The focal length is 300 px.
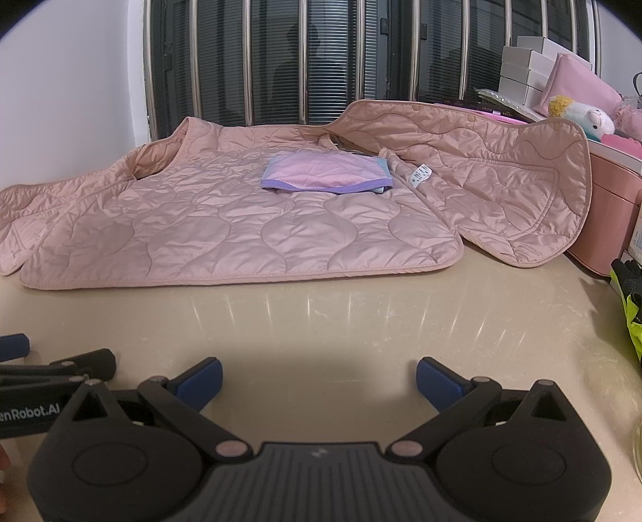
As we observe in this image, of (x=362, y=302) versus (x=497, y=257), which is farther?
(x=497, y=257)

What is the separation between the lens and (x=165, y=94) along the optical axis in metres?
0.599

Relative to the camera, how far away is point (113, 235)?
0.921 feet

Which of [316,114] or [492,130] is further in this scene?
[316,114]

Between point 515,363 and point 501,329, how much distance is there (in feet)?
0.101

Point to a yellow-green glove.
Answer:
[632,305]

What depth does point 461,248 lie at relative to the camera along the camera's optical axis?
0.243m

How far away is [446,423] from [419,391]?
0.082 meters

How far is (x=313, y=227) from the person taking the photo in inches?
10.83

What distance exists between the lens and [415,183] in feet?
1.213

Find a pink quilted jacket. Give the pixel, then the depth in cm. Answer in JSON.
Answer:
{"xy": [225, 229], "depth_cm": 27.9}

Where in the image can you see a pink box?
(606, 225)

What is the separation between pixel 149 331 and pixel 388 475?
18.4 centimetres

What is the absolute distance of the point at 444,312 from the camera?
0.196 meters

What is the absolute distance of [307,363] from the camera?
0.536ft

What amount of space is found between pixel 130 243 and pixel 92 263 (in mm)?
48

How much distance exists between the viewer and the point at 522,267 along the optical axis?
0.243m

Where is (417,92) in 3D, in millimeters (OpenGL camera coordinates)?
(233, 477, -578)

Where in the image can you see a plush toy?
(582,117)

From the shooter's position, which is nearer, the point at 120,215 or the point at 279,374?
the point at 279,374

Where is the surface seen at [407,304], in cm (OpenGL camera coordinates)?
(6.1, -0.9, -20.3)
